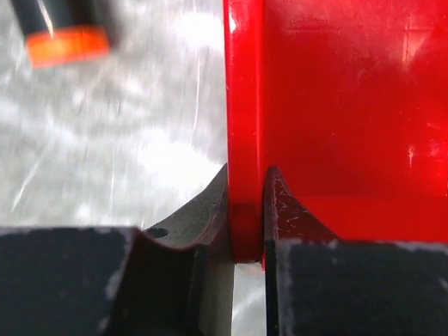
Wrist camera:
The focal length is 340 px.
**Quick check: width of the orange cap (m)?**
about 0.013 meters

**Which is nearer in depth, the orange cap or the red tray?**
the orange cap

